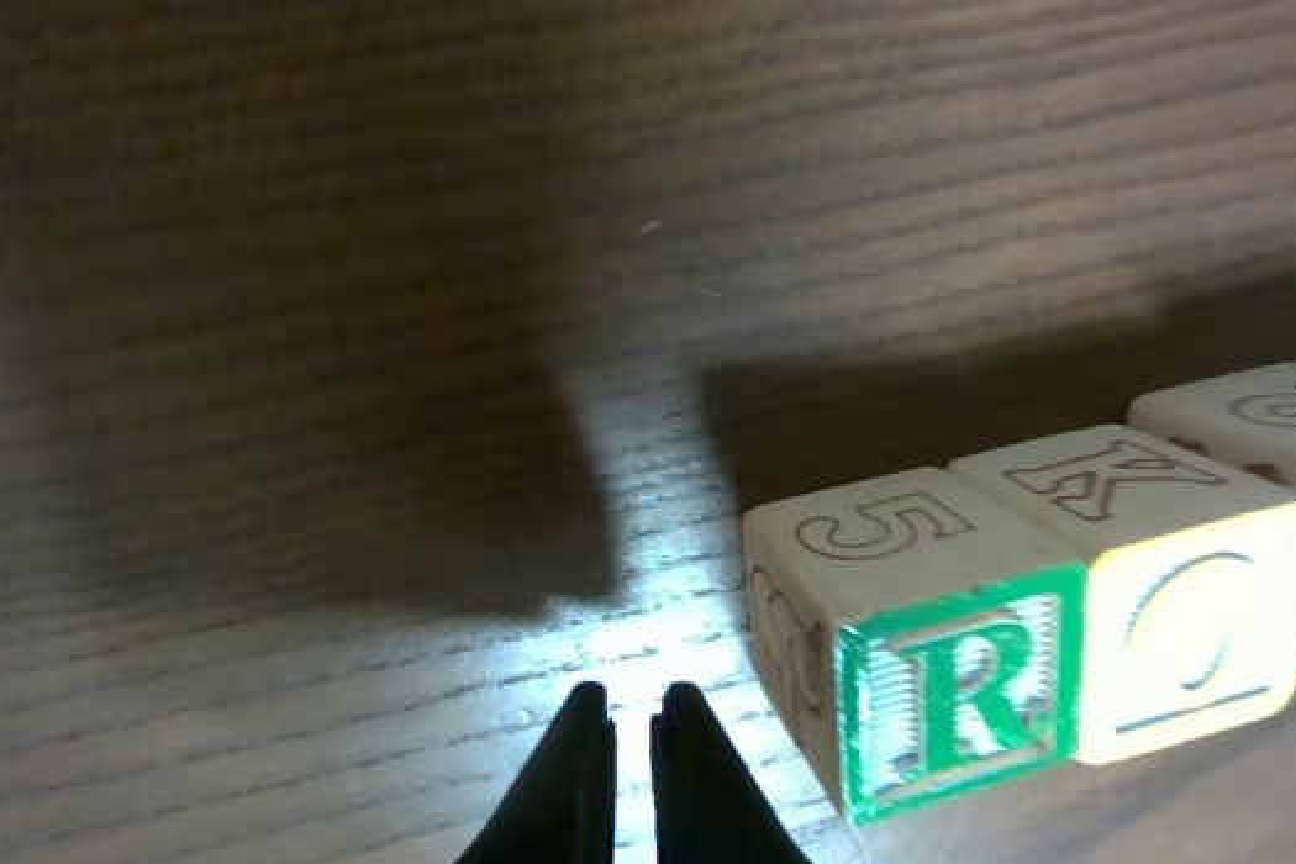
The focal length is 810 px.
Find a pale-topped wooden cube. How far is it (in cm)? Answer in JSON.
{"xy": [1196, 539], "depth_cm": 8.8}
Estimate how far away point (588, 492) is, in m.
0.104
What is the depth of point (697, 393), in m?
0.103
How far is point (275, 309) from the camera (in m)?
0.090
